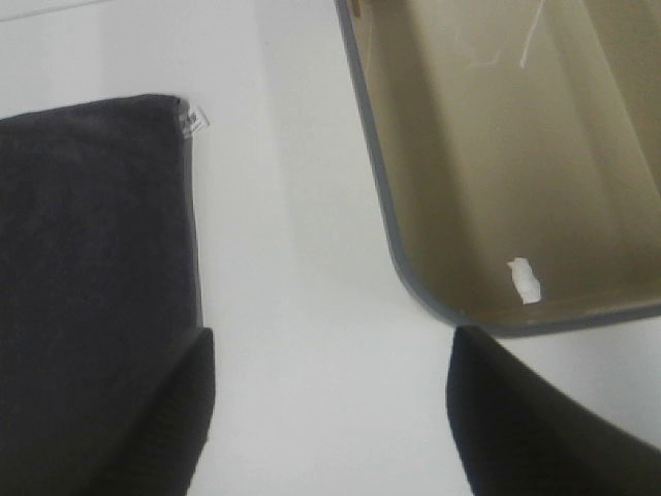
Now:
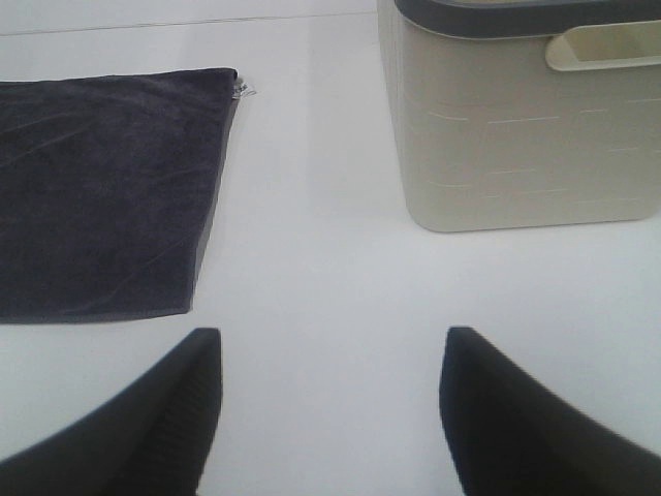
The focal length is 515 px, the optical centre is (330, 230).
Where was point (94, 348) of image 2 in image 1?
out of view
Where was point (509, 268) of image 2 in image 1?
hidden
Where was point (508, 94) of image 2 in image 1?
hidden
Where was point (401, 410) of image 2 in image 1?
out of view
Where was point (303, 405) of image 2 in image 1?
out of view
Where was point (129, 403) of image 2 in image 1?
on the gripper
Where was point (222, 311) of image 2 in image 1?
out of view
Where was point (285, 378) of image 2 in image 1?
out of view
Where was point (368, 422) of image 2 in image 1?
out of view
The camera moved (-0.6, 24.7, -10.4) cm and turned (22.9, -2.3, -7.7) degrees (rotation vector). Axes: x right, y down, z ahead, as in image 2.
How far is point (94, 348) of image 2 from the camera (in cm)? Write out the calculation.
Match in image 1: out of view, so can't triangulate
Depth by eye ≈ 34.5 cm
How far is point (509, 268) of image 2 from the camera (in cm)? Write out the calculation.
Match in image 1: hidden, so can't triangulate
Depth by eye ≈ 36.8 cm
